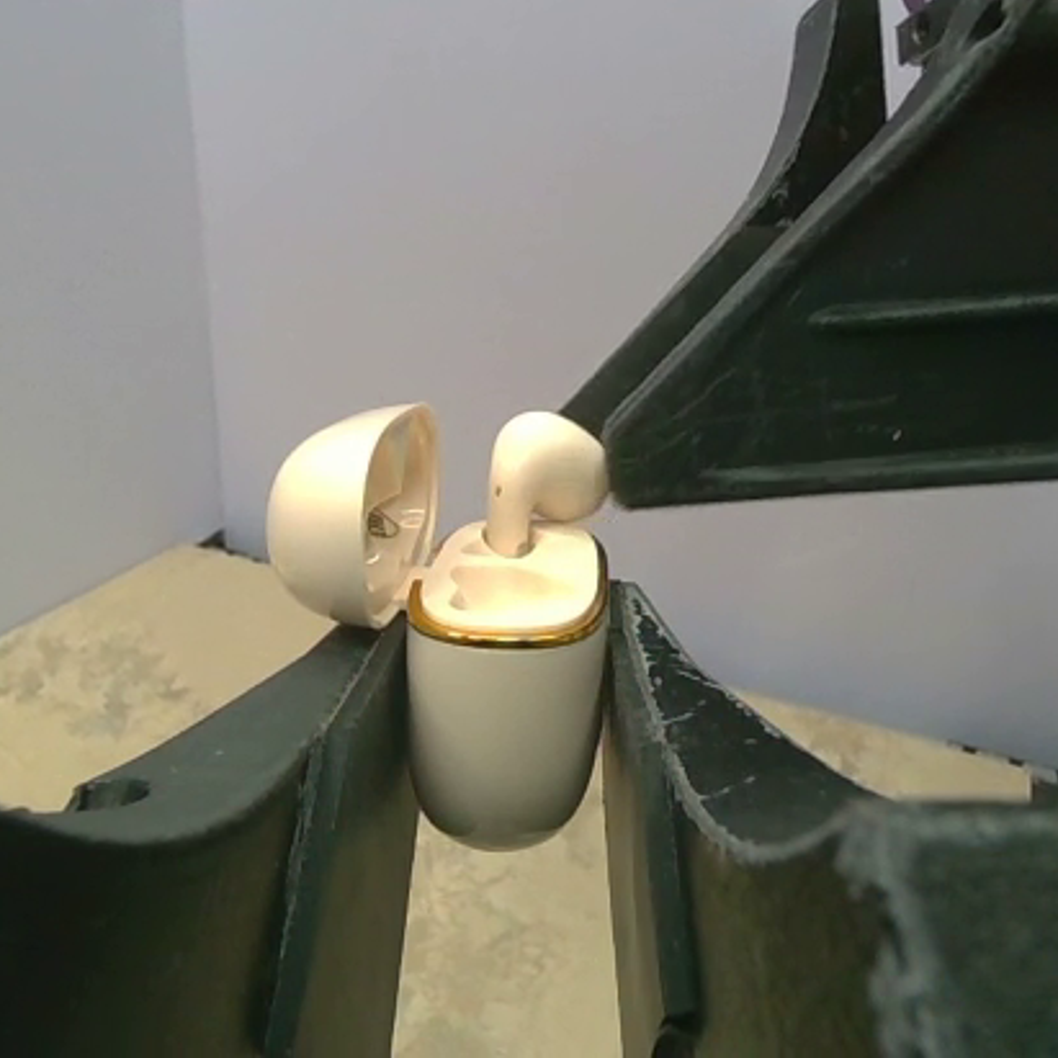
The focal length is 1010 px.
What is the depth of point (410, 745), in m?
0.11
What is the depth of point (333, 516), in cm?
10.5
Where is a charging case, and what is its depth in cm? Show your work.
Location: (505, 634)
Endpoints: (352, 417), (582, 793)
Size in the image = sqrt((582 - 352)^2 + (793 - 417)^2) = 441 px
Physical size: about 5.0 cm
Distance = focal length * physical size / size in the image = 1010 * 5.0 / 441 = 11.5 cm
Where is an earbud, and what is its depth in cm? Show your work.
Location: (544, 459)
Endpoints: (489, 481), (605, 492)
Size in the image = sqrt((605 - 489)^2 + (492 - 481)^2) = 117 px
Physical size: about 1.6 cm
Distance = focal length * physical size / size in the image = 1010 * 1.6 / 117 = 13.8 cm
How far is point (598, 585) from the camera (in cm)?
12.0
